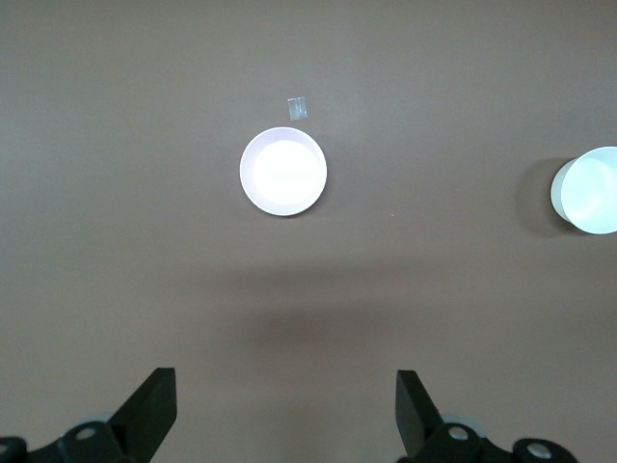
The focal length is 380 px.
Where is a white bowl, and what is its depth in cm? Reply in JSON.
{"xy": [588, 190], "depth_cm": 53.8}
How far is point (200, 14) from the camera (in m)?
0.52
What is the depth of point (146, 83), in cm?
53.5
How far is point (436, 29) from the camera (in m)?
0.52
